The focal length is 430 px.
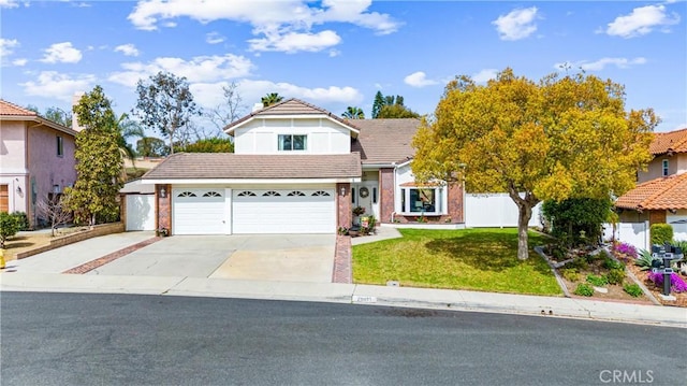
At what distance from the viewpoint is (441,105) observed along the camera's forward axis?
13438mm

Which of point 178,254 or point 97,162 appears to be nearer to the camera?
point 178,254

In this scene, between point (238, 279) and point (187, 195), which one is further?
point (187, 195)

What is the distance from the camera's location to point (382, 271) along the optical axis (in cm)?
1364

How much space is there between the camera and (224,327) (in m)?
8.40

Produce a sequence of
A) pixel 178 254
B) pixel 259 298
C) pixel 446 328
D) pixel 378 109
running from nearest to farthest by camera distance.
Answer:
pixel 446 328, pixel 259 298, pixel 178 254, pixel 378 109

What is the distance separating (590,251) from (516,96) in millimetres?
6403

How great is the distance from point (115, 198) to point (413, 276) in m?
16.2

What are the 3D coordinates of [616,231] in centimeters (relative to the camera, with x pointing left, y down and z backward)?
(-1006, 142, -1578)

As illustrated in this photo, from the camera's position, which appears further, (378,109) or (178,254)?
(378,109)

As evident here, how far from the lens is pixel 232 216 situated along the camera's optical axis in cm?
2067

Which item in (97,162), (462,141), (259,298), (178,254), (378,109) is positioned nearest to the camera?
(259,298)

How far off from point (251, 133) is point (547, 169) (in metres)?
16.0

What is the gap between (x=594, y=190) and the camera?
11.8 m

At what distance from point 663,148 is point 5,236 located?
1164 inches

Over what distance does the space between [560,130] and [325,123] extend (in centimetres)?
1386

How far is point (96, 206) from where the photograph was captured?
20.2 metres

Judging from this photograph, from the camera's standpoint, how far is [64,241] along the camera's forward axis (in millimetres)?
17578

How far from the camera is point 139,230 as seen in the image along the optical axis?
21828mm

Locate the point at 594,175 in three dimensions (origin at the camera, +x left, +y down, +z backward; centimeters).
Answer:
(-682, -47, -1166)

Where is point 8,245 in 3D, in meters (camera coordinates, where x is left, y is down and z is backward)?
(13.05, 2.05, -16.67)

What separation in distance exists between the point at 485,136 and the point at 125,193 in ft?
59.6

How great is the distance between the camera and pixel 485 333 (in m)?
8.52
